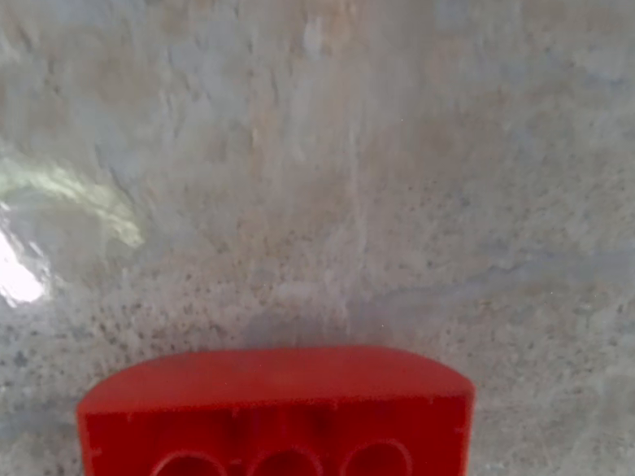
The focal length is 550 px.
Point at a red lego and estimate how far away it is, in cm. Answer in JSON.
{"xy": [280, 455], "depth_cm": 9.3}
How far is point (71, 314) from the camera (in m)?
0.10
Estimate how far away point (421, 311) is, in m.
0.11
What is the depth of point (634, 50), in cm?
10.0
